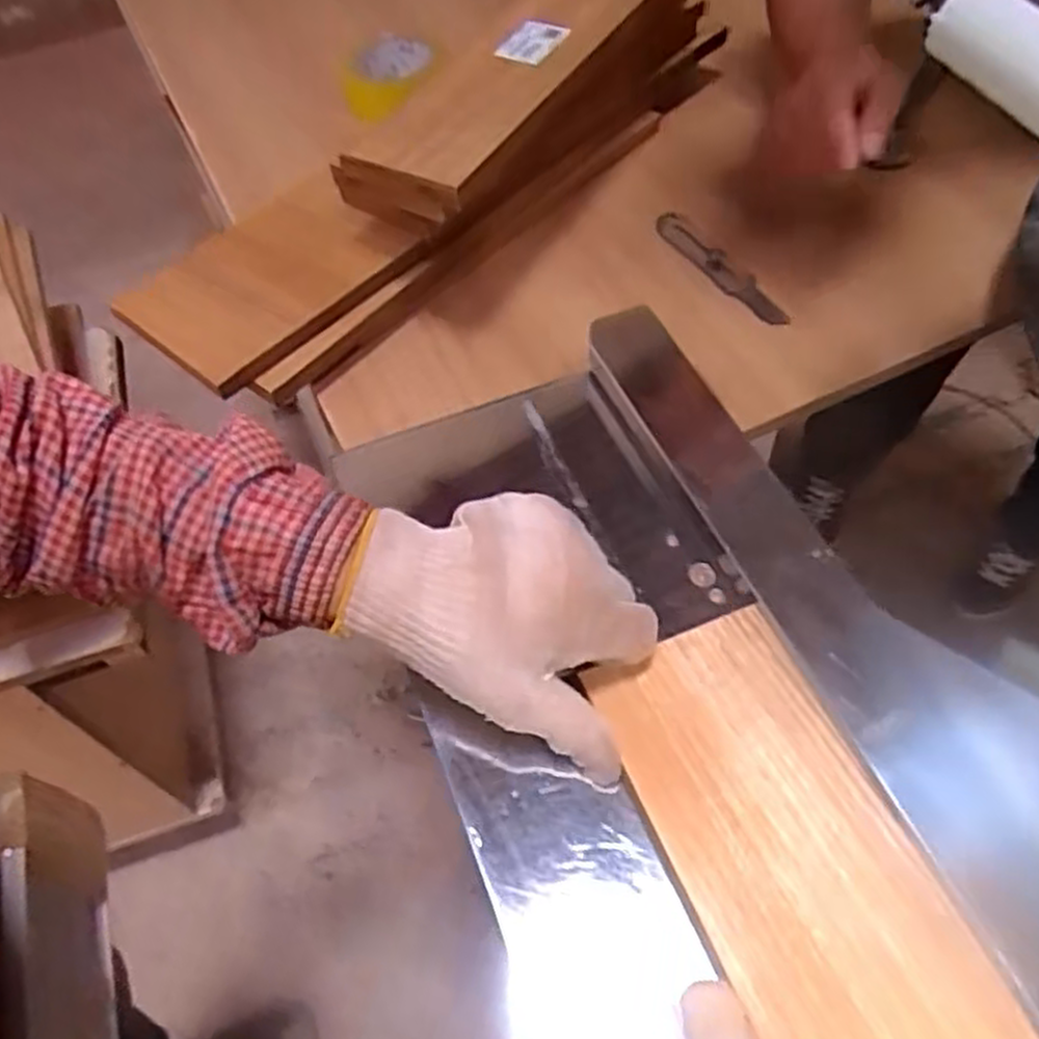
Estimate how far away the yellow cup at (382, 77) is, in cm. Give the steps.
Edge pixels: (418, 38), (356, 118)
Actual size parallel to the image plane: about 10.8 cm
Apparent size = sqrt((418 - 356)^2 + (118 - 38)^2) = 101 px
Focal length: about 830 px
Distance = focal length * actual size / apparent size = 830 * 10.8 / 101 = 88.8 cm
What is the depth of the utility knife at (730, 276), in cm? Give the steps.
Edge pixels: (657, 217), (786, 325)
Actual size parallel to the image plane: about 14.5 cm
Apparent size = sqrt((786 - 657)^2 + (325 - 217)^2) = 168 px
Distance = focal length * actual size / apparent size = 830 * 14.5 / 168 = 71.6 cm
